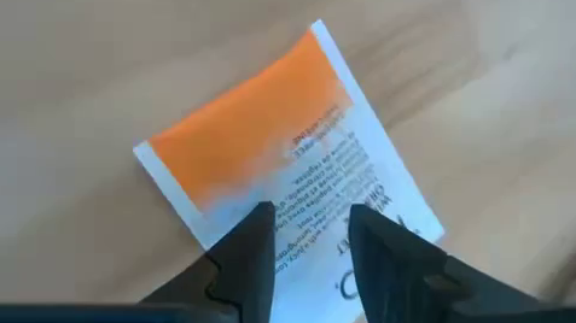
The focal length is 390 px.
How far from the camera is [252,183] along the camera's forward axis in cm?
10.3

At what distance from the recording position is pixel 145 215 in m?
0.092

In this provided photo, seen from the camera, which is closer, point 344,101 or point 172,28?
point 172,28

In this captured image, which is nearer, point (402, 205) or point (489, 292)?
point (489, 292)

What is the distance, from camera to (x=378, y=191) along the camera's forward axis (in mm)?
123

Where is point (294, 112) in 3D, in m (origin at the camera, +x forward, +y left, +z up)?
(0.112, -0.002, 0.014)

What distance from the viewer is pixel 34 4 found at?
0.269 feet

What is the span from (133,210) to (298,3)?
0.072 metres

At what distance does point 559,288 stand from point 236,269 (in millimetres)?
155

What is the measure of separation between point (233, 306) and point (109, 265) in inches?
1.72

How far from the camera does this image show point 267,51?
107 millimetres

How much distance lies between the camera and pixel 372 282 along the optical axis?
8.7 centimetres

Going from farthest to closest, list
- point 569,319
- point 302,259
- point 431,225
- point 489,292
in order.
point 431,225 > point 302,259 > point 489,292 > point 569,319

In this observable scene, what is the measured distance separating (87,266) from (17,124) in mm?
35

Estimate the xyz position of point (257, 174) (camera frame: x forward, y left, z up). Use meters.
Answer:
(0.104, 0.008, -0.003)

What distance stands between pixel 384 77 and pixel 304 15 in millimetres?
32

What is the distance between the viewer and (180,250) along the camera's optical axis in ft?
0.314

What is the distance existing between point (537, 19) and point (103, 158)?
0.542 feet

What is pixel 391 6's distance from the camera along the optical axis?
126mm

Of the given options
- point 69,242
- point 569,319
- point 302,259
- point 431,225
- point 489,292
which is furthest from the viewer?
point 431,225

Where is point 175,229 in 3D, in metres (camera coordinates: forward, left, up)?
(0.095, 0.028, -0.017)

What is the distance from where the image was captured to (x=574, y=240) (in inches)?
6.59

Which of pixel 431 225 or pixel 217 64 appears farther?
pixel 431 225
